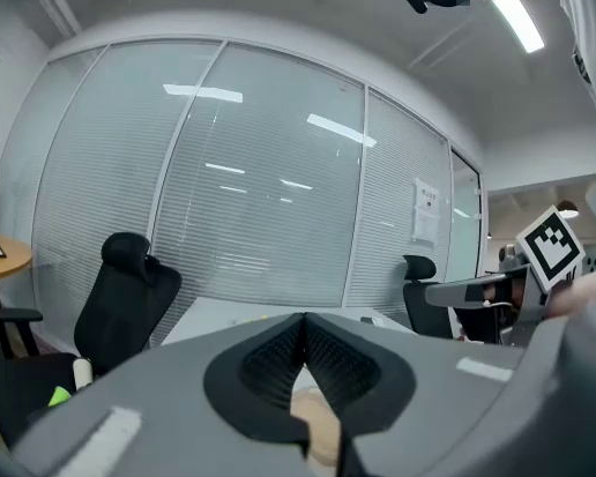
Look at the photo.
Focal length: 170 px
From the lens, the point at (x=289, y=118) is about 90.3 centimetres away.
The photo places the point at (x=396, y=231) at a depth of 112.5 centimetres.
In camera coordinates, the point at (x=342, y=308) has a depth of 97.5 centimetres.
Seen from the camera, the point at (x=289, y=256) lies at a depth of 92.0 centimetres.
